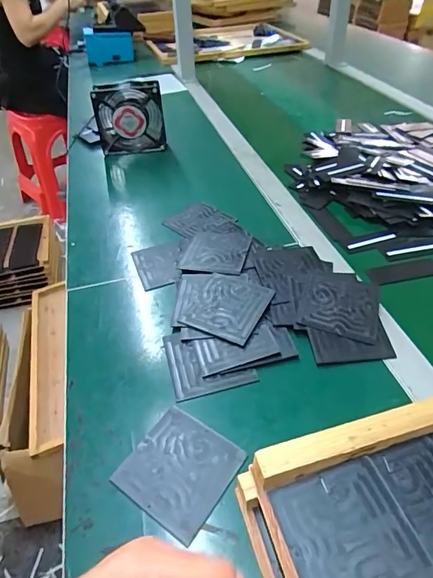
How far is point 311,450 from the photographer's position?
0.315 metres

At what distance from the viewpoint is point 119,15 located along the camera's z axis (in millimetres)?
1229

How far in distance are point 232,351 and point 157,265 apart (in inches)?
6.64

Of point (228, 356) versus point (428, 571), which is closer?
point (428, 571)

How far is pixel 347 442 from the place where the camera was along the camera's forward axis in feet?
1.041

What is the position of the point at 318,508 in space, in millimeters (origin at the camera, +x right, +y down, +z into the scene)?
(68, 146, 298)

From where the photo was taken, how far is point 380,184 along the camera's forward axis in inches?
25.41

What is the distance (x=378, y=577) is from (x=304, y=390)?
153 mm

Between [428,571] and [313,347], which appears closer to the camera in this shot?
[428,571]

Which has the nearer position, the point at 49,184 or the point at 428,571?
the point at 428,571

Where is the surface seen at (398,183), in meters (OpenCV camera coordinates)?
(0.282, -0.163, 0.644)

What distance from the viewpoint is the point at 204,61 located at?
126.2 cm

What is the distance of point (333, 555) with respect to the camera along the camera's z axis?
28.0 cm

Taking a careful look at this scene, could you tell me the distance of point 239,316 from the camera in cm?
44.5

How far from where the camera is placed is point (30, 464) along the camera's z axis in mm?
883

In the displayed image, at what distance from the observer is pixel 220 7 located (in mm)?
1550

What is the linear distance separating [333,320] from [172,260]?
212 mm

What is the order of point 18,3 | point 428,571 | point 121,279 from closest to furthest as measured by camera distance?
point 428,571, point 121,279, point 18,3

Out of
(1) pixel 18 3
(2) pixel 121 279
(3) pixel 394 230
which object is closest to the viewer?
(2) pixel 121 279

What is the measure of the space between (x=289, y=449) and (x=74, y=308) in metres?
0.294

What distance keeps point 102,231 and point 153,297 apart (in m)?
0.155

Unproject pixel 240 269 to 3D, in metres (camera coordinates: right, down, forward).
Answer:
(0.028, -0.024, 0.500)

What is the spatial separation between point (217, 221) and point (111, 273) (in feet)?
0.545
